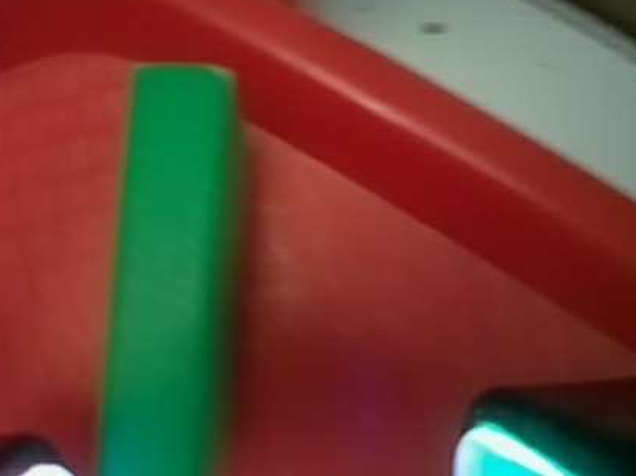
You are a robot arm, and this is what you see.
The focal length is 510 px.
1. camera to the spot at (461,314) distance pls
(Unit: inches)
Around 3.8 inches
2. Let me know the depth of the spot at (352,13). (Unit: inches)
Around 4.4 inches
3. Is the spot at (386,25) less than 7.8 inches from the camera?
Yep
4. Looking at this photo, what's the depth of the spot at (427,84), in inches?
Around 3.4 inches
5. How far from the camera would you say the spot at (84,121) is, in inches?
Around 4.0 inches
